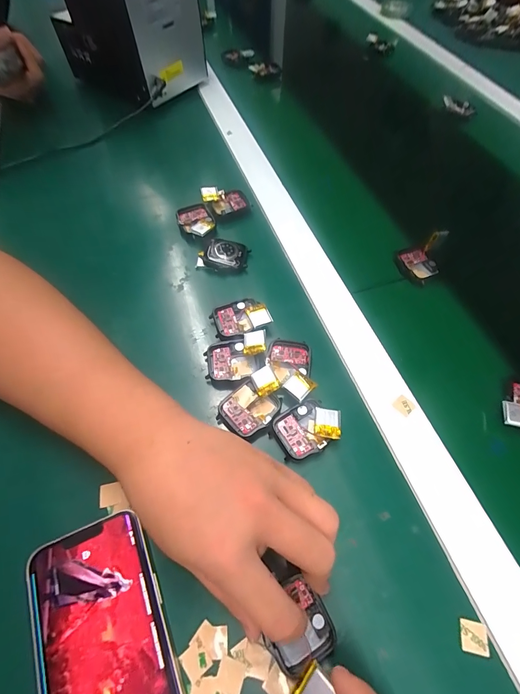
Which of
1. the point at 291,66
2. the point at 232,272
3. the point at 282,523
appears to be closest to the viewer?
the point at 282,523

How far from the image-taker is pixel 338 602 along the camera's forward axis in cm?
20.7

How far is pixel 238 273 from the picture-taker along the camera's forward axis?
342 millimetres

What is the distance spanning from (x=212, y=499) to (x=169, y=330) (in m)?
0.172

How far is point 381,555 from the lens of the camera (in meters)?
0.219

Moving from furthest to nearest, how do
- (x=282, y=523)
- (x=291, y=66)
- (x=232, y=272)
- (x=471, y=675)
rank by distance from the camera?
(x=291, y=66) → (x=232, y=272) → (x=471, y=675) → (x=282, y=523)

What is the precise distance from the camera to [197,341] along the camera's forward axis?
11.80 inches

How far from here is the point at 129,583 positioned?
0.672 feet

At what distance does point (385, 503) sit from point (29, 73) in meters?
0.720

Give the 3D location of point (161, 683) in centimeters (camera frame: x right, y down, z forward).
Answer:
(-5.4, 18.6, 18.3)

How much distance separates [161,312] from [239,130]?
1.048ft

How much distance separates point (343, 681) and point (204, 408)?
17.9cm

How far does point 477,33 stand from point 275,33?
0.682 metres

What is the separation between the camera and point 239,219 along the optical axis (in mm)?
379

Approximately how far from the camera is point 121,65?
468 mm

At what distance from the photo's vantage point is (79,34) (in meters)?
0.480

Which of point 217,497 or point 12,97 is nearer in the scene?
point 217,497

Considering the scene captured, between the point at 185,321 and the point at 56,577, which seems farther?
the point at 185,321

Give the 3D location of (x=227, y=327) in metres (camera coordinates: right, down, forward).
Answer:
(-0.029, -0.018, 0.298)

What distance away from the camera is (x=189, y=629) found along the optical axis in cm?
20.1

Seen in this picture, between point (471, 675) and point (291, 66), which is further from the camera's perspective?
point (291, 66)

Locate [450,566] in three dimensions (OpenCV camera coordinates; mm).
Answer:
(124, 143, 216)

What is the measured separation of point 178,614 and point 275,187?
58.6 centimetres
